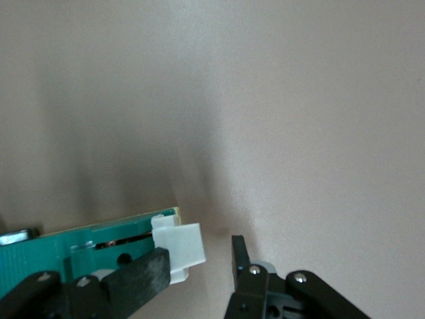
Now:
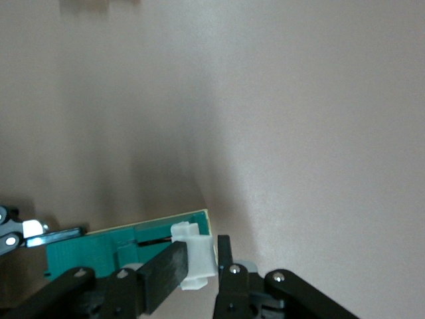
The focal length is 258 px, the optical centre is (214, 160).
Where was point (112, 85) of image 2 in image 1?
[73, 71]
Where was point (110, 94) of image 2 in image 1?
[70, 81]
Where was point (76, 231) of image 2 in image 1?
[23, 234]
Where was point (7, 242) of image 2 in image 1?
out of view
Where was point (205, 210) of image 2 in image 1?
[175, 208]
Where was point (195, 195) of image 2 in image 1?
[165, 192]
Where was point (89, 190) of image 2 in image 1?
[45, 187]
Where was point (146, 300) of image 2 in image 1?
on the gripper
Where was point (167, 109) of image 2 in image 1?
[134, 98]
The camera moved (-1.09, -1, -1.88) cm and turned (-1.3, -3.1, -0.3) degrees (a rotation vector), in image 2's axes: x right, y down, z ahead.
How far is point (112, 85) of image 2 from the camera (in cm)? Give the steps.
In image 1: (73, 71)
Lens distortion: small
With the camera's turn undone = (73, 71) rotated by (1.3, 3.1, 0.3) degrees = (90, 66)
Disparity in x = 90 - 112 = -22 px
Pixels from centre = 90 - 214 = -124 px
Depth = (focal length · move right - pixels from centre · move ahead) / disparity = (258 · (-1.09) - (-124) · (-1.88)) / (-22) = (-281.22 - 233.12) / (-22) = -514.34 / (-22) = 23.4 cm
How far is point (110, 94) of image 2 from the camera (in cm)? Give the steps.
In image 1: (70, 81)
Lens distortion: small
With the camera's turn undone = (70, 81) rotated by (1.3, 3.1, 0.3) degrees = (87, 76)
Disparity in x = 87 - 110 = -23 px
Pixels from centre = 87 - 214 = -127 px
Depth = (focal length · move right - pixels from centre · move ahead) / disparity = (258 · (-1.09) - (-127) · (-1.88)) / (-23) = (-281.22 - 238.76) / (-23) = -519.98 / (-23) = 22.6 cm
